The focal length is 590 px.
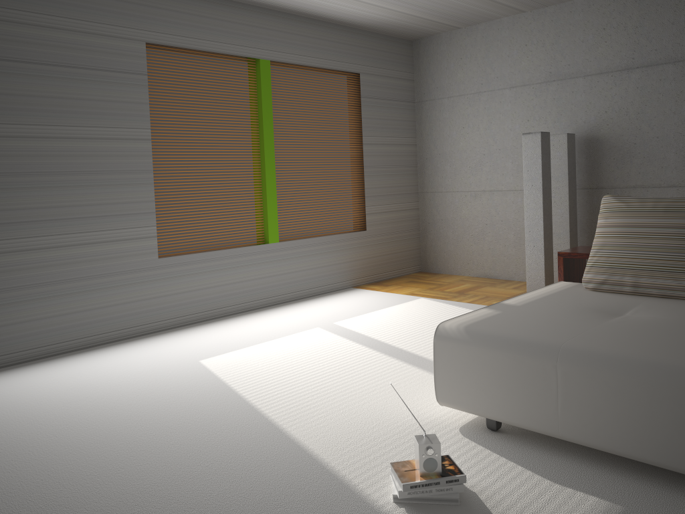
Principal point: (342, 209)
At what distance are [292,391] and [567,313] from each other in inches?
66.7

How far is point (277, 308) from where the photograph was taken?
20.2ft

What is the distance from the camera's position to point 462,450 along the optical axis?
2.79m

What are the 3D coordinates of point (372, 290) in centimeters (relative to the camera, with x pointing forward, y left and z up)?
(689, -35, -95)

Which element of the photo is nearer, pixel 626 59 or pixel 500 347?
pixel 500 347

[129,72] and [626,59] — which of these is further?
[626,59]

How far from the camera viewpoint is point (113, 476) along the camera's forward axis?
2.68 m

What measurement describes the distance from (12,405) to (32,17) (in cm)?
288

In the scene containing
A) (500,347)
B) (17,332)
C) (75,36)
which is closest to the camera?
(500,347)

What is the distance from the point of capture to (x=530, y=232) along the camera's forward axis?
5.94 meters

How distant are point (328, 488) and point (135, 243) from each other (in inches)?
131

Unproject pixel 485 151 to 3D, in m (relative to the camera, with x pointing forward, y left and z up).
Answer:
(7.31, -1.77, 0.72)

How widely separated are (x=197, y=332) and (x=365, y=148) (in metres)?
3.17

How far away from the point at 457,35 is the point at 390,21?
104cm

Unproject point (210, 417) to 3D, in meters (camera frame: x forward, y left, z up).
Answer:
(3.32, 0.74, -1.17)

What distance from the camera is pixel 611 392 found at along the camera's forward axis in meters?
2.46

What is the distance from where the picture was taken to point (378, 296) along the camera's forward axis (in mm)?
6522

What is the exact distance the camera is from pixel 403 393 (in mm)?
3550

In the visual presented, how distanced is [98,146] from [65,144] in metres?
0.27

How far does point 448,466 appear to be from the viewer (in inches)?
96.1

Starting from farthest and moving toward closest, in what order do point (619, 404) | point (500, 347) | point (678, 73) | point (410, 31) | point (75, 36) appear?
point (410, 31) > point (678, 73) > point (75, 36) > point (500, 347) > point (619, 404)

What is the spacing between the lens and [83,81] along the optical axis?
4863 mm
